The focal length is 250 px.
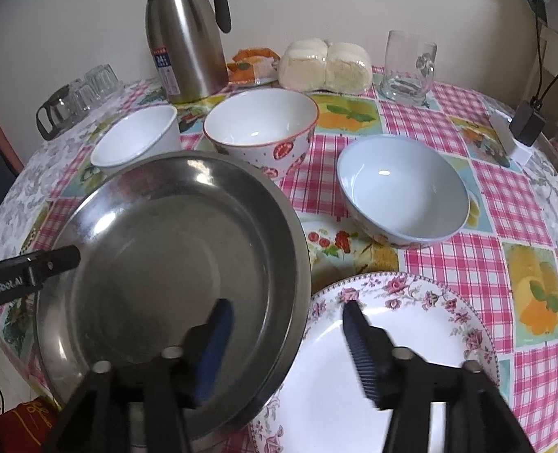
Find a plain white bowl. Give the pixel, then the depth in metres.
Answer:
(137,138), 0.291 metres

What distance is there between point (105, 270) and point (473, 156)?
1.501 ft

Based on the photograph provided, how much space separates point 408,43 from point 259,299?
15.32 inches

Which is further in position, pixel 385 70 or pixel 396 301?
pixel 385 70

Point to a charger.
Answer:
(526, 122)

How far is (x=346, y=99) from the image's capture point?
343mm

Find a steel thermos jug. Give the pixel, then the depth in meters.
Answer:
(186, 36), 0.299 meters

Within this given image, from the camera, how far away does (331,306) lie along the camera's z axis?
0.163m

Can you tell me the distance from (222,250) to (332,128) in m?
0.218

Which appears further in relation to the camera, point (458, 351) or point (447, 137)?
point (447, 137)

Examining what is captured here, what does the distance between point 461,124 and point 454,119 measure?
15mm

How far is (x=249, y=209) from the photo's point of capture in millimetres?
185

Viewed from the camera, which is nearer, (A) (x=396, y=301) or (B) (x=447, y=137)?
(A) (x=396, y=301)

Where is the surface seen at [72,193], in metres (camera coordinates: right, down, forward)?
(-0.328, -0.056, 0.296)

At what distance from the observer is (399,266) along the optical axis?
19.5 centimetres

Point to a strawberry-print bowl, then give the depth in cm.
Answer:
[260, 126], 28.7 cm

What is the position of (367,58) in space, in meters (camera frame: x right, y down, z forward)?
(0.140, -0.275, 0.322)

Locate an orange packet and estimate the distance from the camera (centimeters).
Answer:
(252,65), 36.6 centimeters

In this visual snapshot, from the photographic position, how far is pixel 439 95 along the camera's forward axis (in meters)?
0.369

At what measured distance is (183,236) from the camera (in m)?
0.196

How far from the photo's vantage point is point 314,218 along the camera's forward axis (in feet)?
0.751

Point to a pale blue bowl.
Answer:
[403, 191]

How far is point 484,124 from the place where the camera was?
318mm
